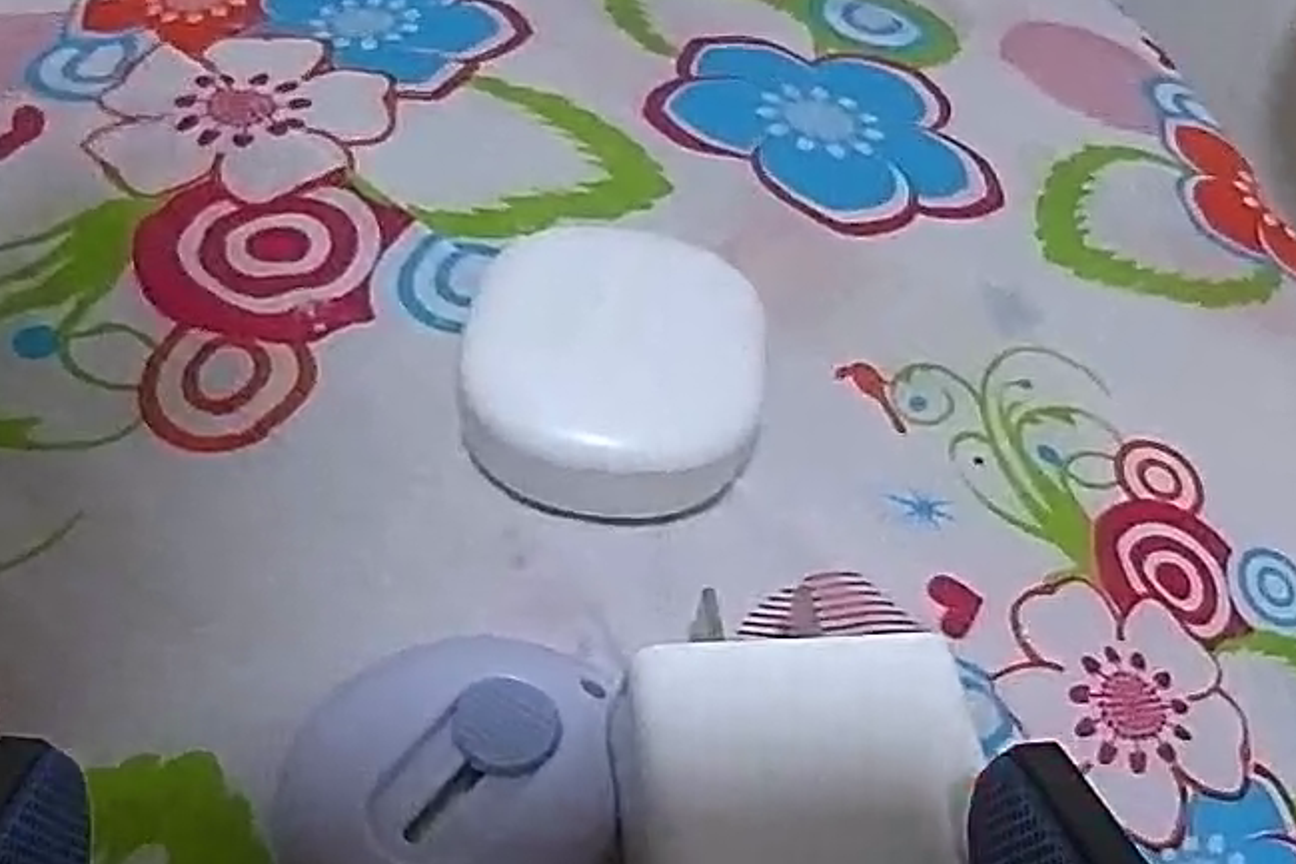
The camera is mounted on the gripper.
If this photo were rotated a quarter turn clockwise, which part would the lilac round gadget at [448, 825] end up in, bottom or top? top
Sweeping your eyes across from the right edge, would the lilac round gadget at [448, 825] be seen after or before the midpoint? after
